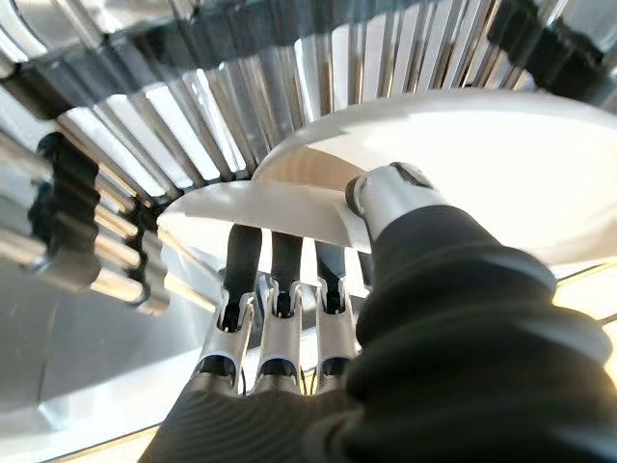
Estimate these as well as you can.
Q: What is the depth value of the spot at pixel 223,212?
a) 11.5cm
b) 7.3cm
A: a)
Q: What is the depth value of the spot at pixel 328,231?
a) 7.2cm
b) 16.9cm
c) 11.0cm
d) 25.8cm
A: c)
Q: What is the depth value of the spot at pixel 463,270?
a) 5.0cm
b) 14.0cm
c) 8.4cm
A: a)
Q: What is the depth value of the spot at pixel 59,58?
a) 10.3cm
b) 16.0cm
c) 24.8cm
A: a)
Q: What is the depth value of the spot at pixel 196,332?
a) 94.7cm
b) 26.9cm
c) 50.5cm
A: b)
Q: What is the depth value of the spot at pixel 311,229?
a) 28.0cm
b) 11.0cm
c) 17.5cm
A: b)
